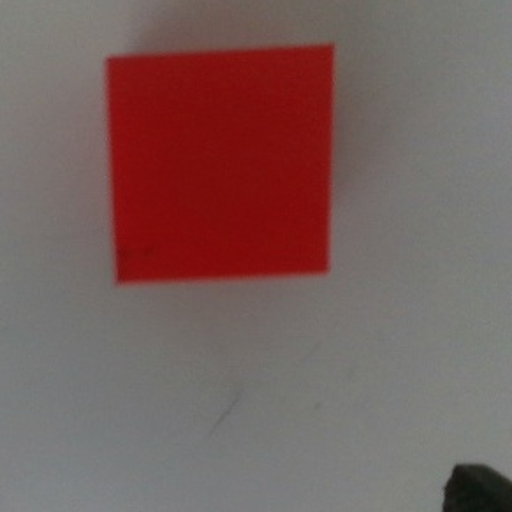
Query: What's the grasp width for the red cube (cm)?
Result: 4.8
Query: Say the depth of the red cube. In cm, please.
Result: 17.2
